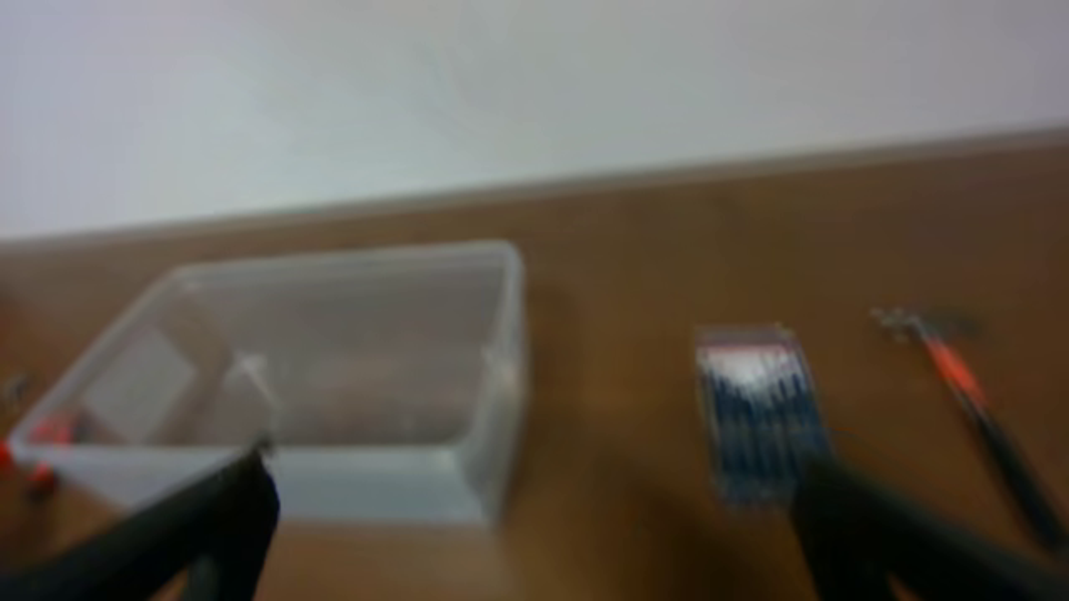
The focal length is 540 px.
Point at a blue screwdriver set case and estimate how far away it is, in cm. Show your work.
Pixel: (764, 409)
Edges: (708, 423), (815, 400)
Apparent size = √((815 − 708)² + (423 − 400)²) = 109 px
True size ≈ 7.5 cm
Distance = focal length × true size ÷ apparent size = 540 × 7.5 ÷ 109 = 37.2 cm
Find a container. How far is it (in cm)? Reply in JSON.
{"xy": [318, 376], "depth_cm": 47.1}
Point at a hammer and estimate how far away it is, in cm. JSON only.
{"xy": [969, 393], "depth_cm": 35.0}
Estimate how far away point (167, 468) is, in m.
0.315
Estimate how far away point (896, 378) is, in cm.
37.3
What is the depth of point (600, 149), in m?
0.640
